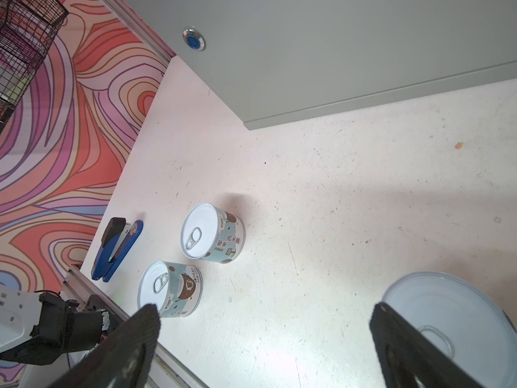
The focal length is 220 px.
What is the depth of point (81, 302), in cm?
54.3
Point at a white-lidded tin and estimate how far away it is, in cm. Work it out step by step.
Pixel: (212, 234)
Opposite edges: (182, 228), (244, 238)
Apparent size = √((244 - 182)² + (238 - 228)²) = 63 px
Actual size ≈ 9.4 cm
Distance from the camera = focal length · actual size / apparent size = 220 · 9.4 / 63 = 32.8 cm
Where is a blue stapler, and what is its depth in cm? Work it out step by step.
Pixel: (119, 236)
Opposite edges: (95, 279), (127, 223)
Apparent size = √((127 - 95)² + (279 - 223)²) = 64 px
Actual size ≈ 14.1 cm
Distance from the camera = focal length · actual size / apparent size = 220 · 14.1 / 64 = 48.5 cm
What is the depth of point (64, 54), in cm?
61.9
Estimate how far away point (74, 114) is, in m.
0.64
